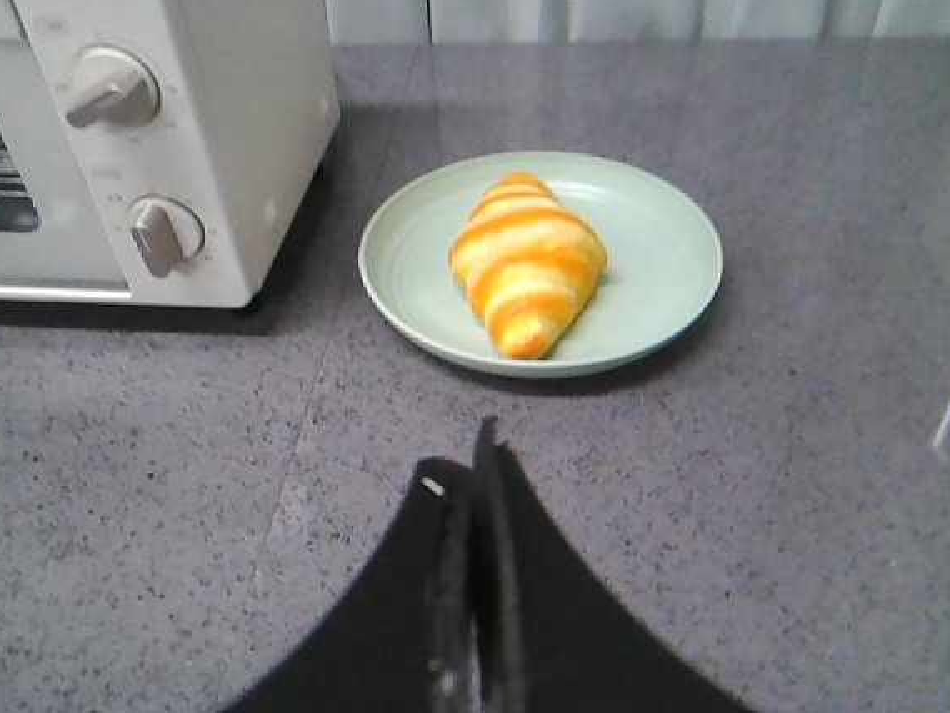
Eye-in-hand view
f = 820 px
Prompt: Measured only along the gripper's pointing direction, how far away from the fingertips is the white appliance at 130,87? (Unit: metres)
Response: approximately 0.240 metres

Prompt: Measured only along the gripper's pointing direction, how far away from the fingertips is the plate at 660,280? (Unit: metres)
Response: approximately 0.328 metres

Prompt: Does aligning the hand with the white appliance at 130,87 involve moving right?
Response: no

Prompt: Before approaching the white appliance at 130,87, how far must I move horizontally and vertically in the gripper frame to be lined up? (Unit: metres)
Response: 0.134 metres to the left / 0.032 metres up

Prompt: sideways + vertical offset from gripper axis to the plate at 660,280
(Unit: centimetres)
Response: 10.9 centimetres to the right / 8.1 centimetres down

